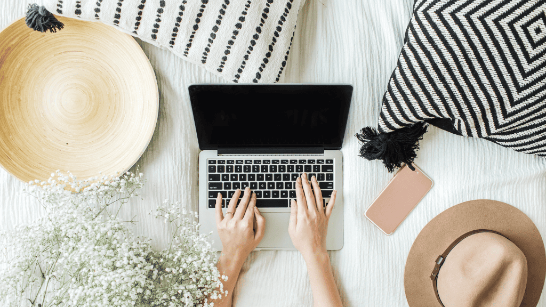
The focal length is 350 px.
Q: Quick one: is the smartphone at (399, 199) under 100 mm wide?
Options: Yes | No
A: Yes
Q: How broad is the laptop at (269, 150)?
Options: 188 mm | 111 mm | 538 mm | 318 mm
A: 318 mm
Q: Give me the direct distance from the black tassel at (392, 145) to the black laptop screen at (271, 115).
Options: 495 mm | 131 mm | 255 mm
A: 255 mm
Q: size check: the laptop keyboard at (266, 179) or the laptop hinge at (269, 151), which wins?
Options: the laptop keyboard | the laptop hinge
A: the laptop keyboard
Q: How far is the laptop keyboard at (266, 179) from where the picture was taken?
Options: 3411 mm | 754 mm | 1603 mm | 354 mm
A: 754 mm
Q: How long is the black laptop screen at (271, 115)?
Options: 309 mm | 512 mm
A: 309 mm
